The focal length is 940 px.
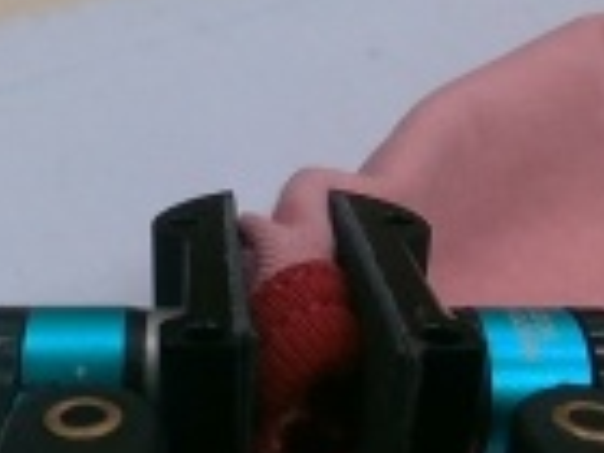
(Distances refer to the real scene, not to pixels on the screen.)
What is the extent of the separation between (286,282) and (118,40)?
17.9 cm

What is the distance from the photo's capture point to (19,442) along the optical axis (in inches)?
2.63

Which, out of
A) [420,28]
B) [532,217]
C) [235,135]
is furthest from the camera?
[420,28]

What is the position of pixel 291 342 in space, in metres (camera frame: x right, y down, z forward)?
(-0.001, 0.011, 0.092)

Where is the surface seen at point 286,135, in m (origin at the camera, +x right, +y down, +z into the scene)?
(-0.005, -0.024, 0.250)

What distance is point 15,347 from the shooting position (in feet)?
0.272

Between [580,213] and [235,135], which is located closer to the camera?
[580,213]

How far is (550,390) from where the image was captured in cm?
7.8

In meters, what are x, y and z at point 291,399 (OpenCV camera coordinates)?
(-0.001, 0.017, 0.091)

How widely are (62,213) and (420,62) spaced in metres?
0.121

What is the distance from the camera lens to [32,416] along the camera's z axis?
7.0cm

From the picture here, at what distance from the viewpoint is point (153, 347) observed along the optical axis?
0.083 metres

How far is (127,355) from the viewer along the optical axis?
83 mm

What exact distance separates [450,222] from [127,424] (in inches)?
3.41

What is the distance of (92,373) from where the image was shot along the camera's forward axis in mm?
83

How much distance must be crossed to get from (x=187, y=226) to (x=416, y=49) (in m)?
0.198

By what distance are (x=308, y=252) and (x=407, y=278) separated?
0.045 ft

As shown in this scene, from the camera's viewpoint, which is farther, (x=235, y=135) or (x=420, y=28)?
(x=420, y=28)

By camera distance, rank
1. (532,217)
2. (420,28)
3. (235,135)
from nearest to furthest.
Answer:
(532,217)
(235,135)
(420,28)

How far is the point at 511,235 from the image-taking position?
0.153 m

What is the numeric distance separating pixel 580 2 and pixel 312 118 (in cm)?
11.9

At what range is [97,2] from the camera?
0.267 metres

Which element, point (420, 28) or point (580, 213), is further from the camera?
point (420, 28)
